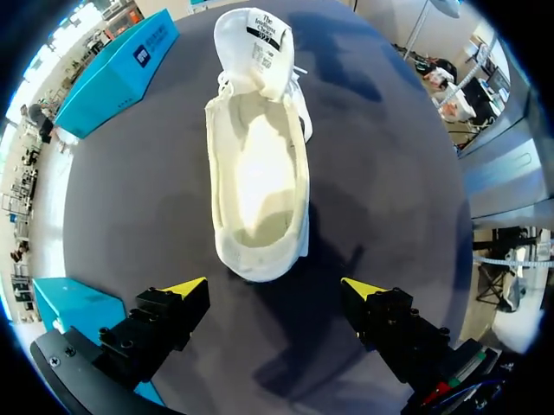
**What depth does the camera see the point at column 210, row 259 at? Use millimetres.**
approximately 209 millimetres

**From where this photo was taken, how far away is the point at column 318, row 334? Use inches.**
approximately 7.4 inches

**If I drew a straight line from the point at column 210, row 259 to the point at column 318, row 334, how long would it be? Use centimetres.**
approximately 16.5 centimetres

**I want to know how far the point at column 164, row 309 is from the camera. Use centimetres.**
approximately 5.6 centimetres

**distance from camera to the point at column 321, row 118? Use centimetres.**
approximately 23.0 centimetres

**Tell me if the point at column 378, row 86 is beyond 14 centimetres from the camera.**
yes

